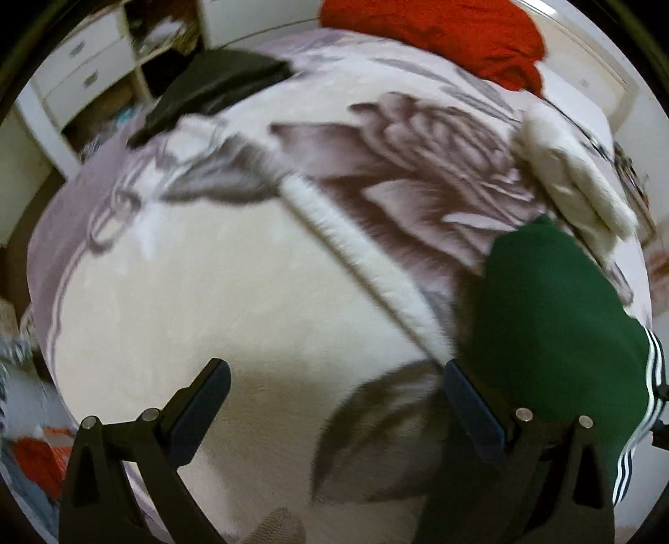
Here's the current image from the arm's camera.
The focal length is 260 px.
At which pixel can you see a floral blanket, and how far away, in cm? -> (209, 293), 19.7 cm
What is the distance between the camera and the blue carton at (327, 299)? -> There isn't a blue carton in this view.
